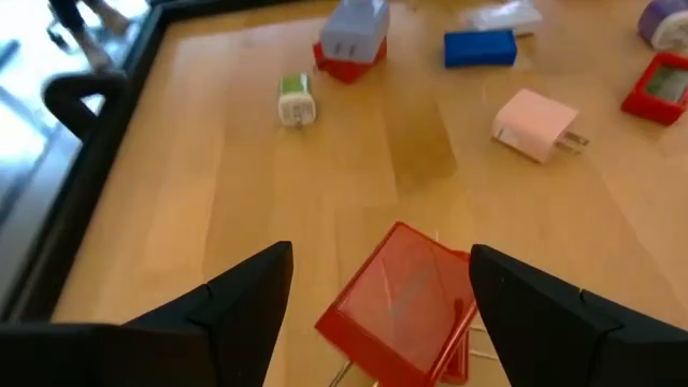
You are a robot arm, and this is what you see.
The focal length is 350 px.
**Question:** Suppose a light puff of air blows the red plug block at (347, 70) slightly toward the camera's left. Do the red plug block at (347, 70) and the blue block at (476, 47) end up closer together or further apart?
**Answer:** further apart

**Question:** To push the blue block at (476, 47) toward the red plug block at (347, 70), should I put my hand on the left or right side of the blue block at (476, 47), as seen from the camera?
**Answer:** right

